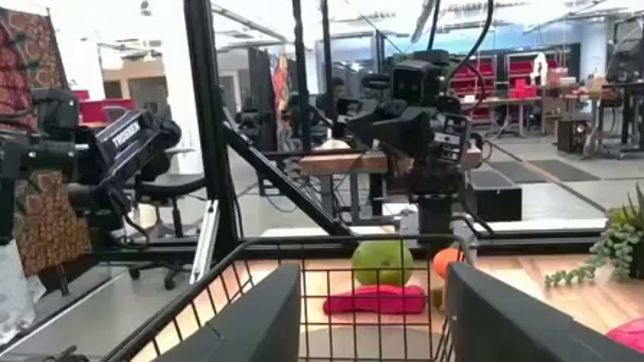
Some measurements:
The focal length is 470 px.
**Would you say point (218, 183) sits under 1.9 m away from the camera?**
yes

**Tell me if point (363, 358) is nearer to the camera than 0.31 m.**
no

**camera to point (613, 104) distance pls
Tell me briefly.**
Roughly 5.05 m.

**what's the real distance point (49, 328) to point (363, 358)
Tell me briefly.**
approx 2.75 m

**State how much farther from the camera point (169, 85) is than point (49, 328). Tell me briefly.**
1.68 m farther.

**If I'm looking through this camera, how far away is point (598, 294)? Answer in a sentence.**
Its depth is about 0.56 m.

